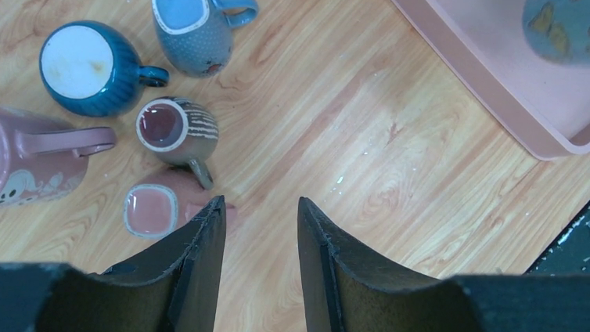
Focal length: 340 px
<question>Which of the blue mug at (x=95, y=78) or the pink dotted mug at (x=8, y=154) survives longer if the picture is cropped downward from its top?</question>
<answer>the pink dotted mug</answer>
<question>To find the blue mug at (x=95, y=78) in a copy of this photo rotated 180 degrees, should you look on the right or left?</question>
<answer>right</answer>
